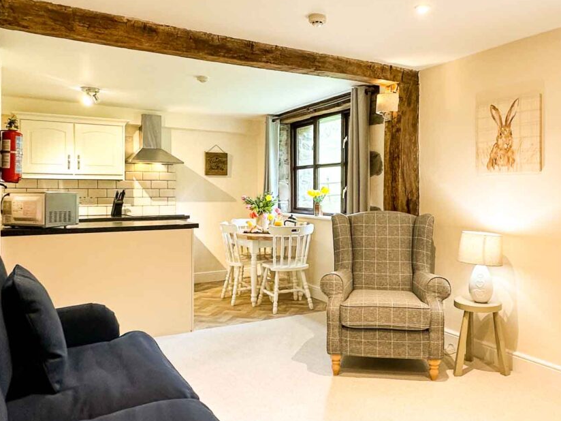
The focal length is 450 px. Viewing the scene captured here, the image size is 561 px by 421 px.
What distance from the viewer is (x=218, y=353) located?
11.6 feet

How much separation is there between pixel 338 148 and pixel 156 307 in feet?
8.91

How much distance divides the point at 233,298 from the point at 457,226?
2.73 m

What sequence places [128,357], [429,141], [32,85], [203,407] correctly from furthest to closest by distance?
[32,85] → [429,141] → [128,357] → [203,407]

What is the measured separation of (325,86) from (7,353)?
386 centimetres

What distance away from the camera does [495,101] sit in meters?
3.32

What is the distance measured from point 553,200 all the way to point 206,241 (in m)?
4.68

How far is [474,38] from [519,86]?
1.53 ft

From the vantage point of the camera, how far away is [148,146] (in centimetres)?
606

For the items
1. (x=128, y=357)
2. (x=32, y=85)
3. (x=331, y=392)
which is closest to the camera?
(x=128, y=357)

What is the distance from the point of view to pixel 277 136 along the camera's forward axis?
6.40 meters

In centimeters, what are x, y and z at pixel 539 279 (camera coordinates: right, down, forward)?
(179, 48, 304)

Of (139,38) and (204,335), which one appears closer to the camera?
(139,38)

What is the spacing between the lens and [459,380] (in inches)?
119

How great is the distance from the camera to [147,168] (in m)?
6.25

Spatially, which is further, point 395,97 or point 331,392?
point 395,97

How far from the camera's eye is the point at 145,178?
6.27 metres

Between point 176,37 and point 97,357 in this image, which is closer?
point 97,357

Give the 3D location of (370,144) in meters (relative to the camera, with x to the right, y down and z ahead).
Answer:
(0.90, -0.66, 4.46)

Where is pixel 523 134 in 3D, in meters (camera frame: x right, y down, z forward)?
(1.71, -0.53, 3.10)

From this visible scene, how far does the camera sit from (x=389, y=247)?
3627mm

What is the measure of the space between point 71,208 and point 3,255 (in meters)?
0.57

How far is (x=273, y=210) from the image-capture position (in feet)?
18.0
